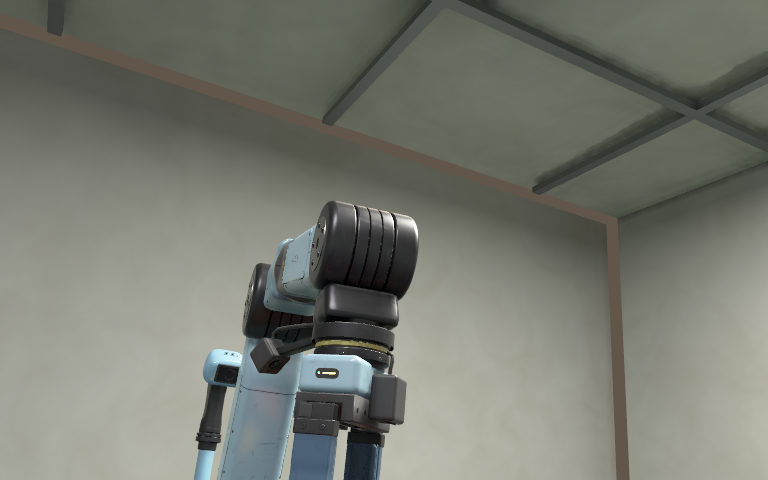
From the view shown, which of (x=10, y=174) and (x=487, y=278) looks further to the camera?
(x=487, y=278)

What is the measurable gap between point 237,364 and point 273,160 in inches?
101.54

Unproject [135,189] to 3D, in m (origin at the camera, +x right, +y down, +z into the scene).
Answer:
(-1.301, -0.264, 3.334)

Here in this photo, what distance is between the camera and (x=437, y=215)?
421.3 centimetres

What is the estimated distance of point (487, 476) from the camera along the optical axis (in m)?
3.857

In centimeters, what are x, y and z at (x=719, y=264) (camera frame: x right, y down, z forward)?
(202.0, 14.7, 383.4)

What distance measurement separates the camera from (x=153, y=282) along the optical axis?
10.661 feet

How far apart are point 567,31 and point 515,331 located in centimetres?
211.1

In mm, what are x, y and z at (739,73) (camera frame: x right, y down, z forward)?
(1663, -779, 2979)

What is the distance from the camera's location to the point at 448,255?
4.167 m

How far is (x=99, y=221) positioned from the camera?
3207 millimetres

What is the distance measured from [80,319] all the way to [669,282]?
3.475 metres

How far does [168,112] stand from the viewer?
353.2cm

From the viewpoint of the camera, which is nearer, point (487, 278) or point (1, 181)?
point (1, 181)

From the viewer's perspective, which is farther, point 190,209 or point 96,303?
point 190,209

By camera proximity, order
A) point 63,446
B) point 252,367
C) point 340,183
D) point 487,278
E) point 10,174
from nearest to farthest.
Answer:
point 252,367, point 63,446, point 10,174, point 340,183, point 487,278

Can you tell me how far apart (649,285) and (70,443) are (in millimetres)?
3537

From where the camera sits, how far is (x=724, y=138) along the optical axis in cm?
352.0

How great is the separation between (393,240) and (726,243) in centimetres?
387.4

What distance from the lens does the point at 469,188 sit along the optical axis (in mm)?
4406

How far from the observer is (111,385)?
119.35 inches

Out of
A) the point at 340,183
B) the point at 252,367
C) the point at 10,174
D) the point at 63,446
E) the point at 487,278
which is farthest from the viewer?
the point at 487,278

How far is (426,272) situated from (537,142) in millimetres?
1050
